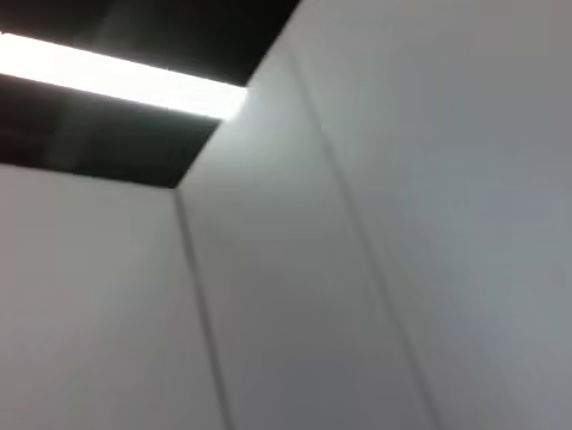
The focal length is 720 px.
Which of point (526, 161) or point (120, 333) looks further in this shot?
point (120, 333)

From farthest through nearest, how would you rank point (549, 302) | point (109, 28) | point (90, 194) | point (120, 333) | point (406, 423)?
point (109, 28)
point (90, 194)
point (120, 333)
point (406, 423)
point (549, 302)

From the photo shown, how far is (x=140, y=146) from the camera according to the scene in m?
2.900

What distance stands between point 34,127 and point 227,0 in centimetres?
86.6

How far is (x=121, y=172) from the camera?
2.998 metres

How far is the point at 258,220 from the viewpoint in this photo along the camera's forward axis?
40.50 inches

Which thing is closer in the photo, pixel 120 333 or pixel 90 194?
pixel 120 333

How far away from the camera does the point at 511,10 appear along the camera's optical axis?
25.52 inches

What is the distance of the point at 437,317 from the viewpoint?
70.5cm

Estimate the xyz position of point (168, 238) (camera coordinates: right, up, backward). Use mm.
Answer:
(-189, -37, -1188)

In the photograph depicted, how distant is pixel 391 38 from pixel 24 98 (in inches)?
82.72

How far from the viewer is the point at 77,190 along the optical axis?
1.191 meters

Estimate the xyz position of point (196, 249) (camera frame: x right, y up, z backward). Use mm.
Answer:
(-145, -55, -1192)

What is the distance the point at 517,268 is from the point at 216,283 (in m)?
0.586

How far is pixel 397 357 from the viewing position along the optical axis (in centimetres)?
75.0

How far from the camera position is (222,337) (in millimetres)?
1096

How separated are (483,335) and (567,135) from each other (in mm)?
195

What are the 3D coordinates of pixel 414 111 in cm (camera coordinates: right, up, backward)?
(13.6, 10.9, -75.4)

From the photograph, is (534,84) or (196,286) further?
(196,286)

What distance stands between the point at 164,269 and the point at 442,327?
557 mm

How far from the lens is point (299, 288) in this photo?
92.3cm

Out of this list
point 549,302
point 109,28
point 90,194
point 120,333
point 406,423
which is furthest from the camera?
point 109,28

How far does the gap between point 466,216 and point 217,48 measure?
2.103m
